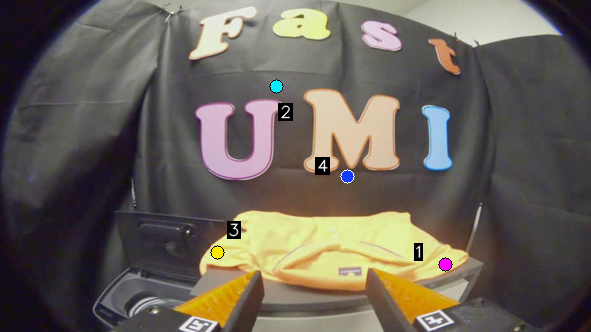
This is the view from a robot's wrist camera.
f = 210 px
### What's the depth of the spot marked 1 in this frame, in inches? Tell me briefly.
Looks like 7.0 inches.

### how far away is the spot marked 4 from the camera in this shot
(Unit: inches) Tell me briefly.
About 25.4 inches from the camera.

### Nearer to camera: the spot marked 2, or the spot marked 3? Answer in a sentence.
The spot marked 3 is in front.

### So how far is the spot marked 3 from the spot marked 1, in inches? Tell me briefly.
Straight line: 11.4 inches.

